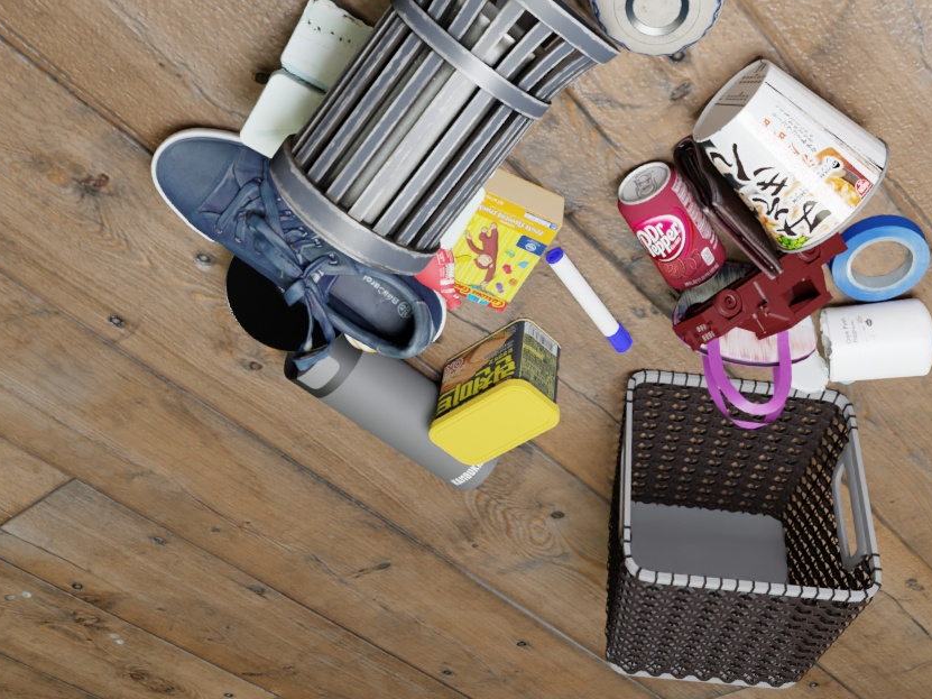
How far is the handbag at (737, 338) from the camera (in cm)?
96.1
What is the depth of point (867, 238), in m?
0.972
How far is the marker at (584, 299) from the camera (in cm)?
103.0
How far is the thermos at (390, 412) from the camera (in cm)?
109.8
